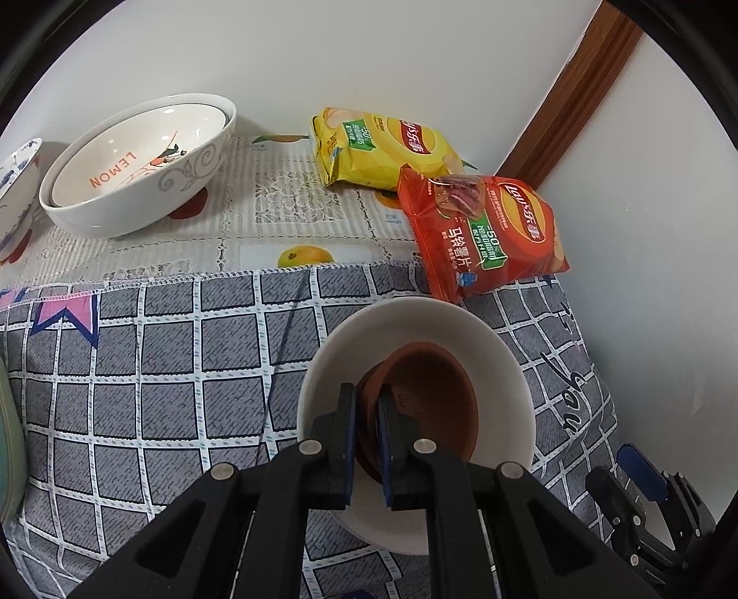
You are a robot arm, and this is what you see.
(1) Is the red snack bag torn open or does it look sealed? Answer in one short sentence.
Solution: The red snack bag looks sealed.
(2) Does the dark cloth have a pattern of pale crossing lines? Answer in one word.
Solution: Yes
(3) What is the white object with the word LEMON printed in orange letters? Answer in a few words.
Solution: A white bowl
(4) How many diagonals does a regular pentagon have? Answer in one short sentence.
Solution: A regular pentagon has five diagonals.
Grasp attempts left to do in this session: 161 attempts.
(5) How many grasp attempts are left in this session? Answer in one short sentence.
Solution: There are 161 grasp attempts left.
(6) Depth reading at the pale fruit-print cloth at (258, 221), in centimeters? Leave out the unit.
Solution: 21.3
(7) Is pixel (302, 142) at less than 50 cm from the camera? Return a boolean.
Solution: true
